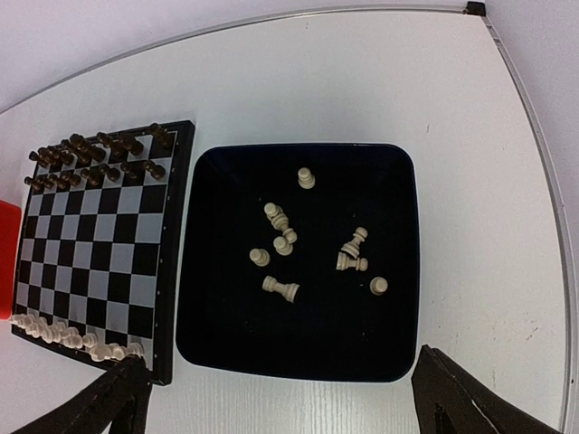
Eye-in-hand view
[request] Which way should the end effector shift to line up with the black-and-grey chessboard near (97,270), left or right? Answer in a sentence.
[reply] I'd say left.
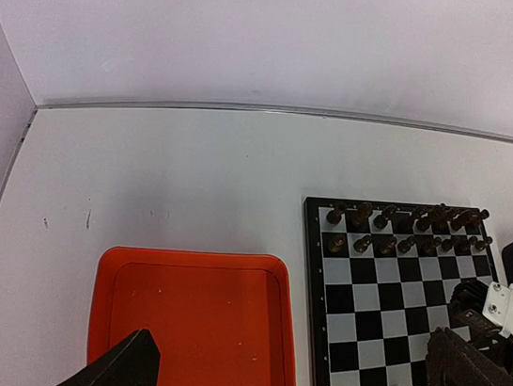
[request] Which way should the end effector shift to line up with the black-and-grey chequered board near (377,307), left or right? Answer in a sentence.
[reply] I'd say right.
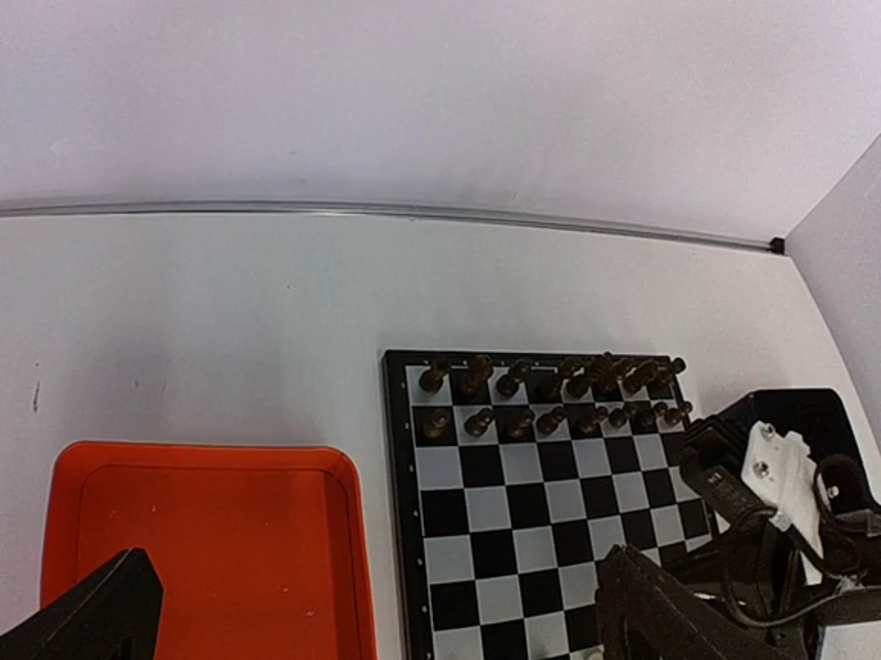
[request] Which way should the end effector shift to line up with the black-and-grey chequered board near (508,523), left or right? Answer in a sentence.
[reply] I'd say right.
